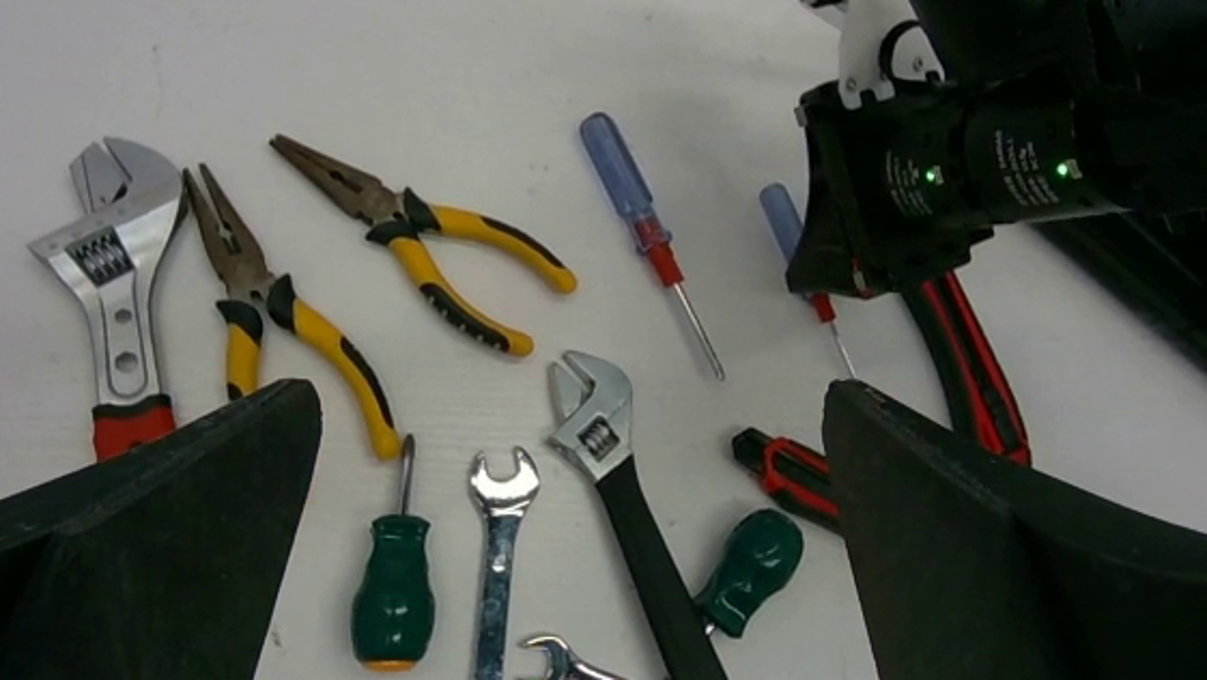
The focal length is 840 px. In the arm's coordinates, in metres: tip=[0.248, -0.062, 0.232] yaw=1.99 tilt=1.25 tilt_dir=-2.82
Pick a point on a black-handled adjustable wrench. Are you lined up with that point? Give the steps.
Black-handled adjustable wrench: pixel (650, 562)
Going straight down, the gripper lands at: (438, 523)
Error right in the image ≈ 0.094 m
Error up in the image ≈ -0.017 m
Image right, in the arm's axes = (cos(yaw), sin(yaw)) = (cos(1.99), sin(1.99)) = (-0.407, 0.913)
Image up, in the arm's axes = (-sin(yaw), cos(yaw)) = (-0.913, -0.407)
Move = error right * image right + error up * image up = 0.094 * (-0.407, 0.913) + (-0.017) * (-0.913, -0.407) = (-0.023, 0.093) m
Goal = tip + move = (0.248, -0.062) + (-0.023, 0.093) = (0.225, 0.031) m
Distance to move = sqrt((-0.023)^2 + 0.093^2) = 0.096 m
Lined up (within 0.02 m)? 0.096 >= 0.02, so no
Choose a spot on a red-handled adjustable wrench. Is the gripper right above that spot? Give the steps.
Red-handled adjustable wrench: pixel (112, 282)
Going straight down, the gripper lands at: (438, 523)
Error right in the image ≈ -0.146 m
Error up in the image ≈ 0.096 m
Image right, in the arm's axes = (cos(yaw), sin(yaw)) = (cos(1.99), sin(1.99)) = (-0.407, 0.913)
Image up, in the arm's axes = (-sin(yaw), cos(yaw)) = (-0.913, -0.407)
Move = error right * image right + error up * image up = -0.146 * (-0.407, 0.913) + 0.096 * (-0.913, -0.407) = (-0.028, -0.172) m
Goal = tip + move = (0.248, -0.062) + (-0.028, -0.172) = (0.220, -0.234) m
Distance to move = sqrt((-0.028)^2 + (-0.172)^2) = 0.174 m
Lined up (within 0.02 m)? 0.174 >= 0.02, so no
